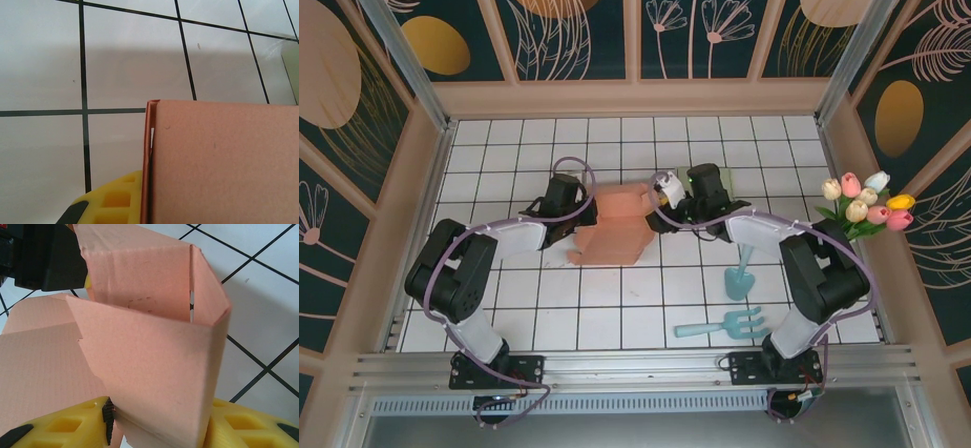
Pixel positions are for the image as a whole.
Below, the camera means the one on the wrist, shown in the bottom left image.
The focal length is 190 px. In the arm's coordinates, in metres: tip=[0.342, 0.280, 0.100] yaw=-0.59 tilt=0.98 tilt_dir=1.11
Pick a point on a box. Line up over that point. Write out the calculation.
Box: pixel (149, 350)
Where the gripper would land: (153, 406)
Error right in the picture ~ 0.008 m, after correcting for the viewing angle (in raw pixels, the point is left of the landing spot)
Error up in the picture ~ 0.009 m
Picture right, in the arm's axes = (cos(yaw), sin(yaw)) = (cos(-0.59), sin(-0.59)) = (0.831, -0.556)
Picture up, in the arm's axes = (-sin(yaw), cos(yaw)) = (0.556, 0.831)
Move = error right * picture right + error up * picture up = 0.008 * (0.831, -0.556) + 0.009 * (0.556, 0.831) = (0.012, 0.003) m
Goal = tip + move = (0.342, 0.280) + (0.012, 0.003) = (0.354, 0.283) m
Distance to move = sqrt(0.012**2 + 0.003**2) = 0.012 m
Lined up before moving (within 0.02 m)? 0.012 < 0.02, so yes
